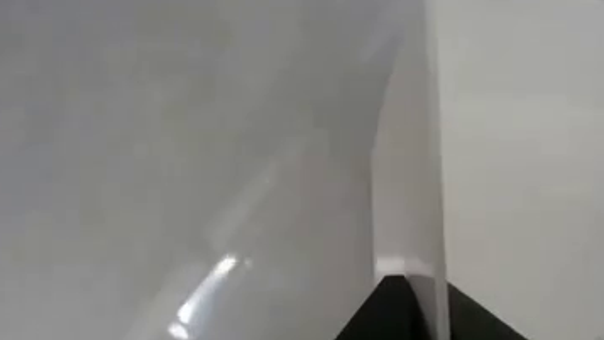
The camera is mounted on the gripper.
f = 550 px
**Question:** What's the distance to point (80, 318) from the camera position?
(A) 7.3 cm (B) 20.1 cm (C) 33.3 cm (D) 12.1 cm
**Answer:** B

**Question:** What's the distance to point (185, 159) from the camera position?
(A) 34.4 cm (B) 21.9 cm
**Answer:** B

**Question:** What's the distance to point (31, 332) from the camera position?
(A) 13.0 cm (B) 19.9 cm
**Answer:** B

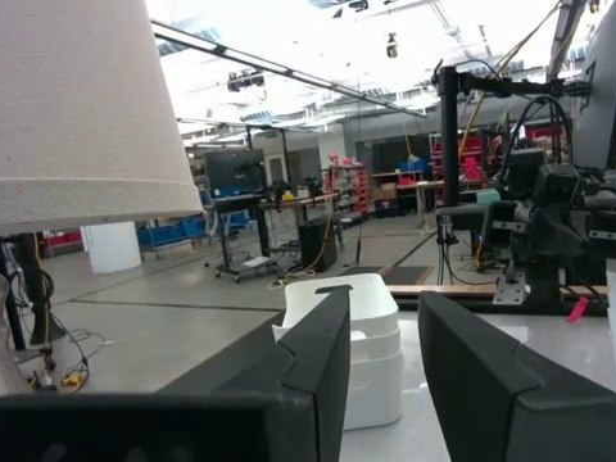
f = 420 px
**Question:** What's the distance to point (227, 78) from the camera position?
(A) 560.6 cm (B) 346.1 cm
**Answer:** A

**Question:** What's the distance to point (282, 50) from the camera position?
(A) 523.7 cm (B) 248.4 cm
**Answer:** A

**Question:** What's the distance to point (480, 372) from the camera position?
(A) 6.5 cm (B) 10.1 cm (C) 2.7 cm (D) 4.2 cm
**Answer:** A

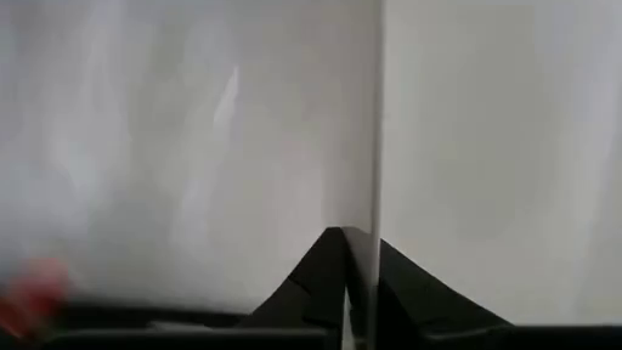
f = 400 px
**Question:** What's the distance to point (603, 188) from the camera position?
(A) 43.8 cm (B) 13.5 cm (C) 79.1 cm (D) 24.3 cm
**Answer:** D

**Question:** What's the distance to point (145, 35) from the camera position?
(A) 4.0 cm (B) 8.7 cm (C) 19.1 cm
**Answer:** C

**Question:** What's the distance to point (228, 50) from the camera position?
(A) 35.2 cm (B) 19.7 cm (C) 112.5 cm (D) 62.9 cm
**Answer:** B

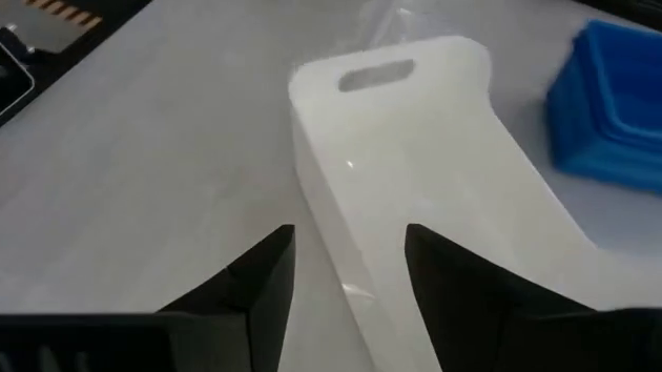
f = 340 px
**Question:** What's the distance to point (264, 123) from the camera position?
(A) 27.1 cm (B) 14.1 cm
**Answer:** A

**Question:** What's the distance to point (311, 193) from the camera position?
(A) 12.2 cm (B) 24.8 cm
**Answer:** B

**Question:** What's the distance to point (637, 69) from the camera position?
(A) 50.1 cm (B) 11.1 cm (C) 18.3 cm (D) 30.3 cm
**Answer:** D

